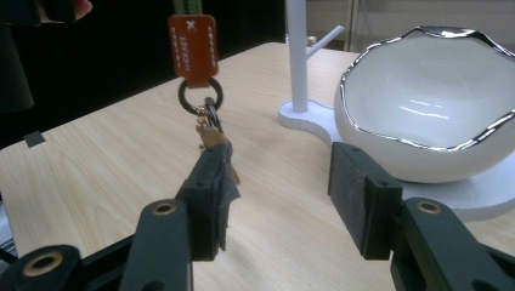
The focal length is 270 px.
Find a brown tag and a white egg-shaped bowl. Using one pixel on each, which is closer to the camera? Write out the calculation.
Brown tag: at (192, 28), depth ≈ 14.1 cm
White egg-shaped bowl: at (424, 98), depth ≈ 25.0 cm
Compare the depths: 14.1 < 25.0
Closer to the camera: brown tag
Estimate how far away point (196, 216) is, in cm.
7.2
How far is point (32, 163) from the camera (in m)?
0.336
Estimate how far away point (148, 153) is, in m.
0.325
